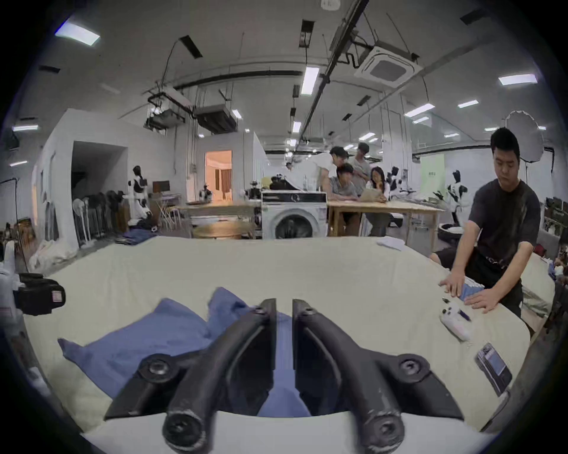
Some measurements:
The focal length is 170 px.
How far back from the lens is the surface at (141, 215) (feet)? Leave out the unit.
9.3
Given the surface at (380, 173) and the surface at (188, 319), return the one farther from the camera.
surface at (380, 173)
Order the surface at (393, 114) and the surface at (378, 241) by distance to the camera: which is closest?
surface at (378, 241)
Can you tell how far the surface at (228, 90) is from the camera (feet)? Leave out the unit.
16.7
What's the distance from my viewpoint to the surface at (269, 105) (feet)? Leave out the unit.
22.5
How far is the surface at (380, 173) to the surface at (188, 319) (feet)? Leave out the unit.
8.3
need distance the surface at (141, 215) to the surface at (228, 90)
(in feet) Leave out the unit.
19.1
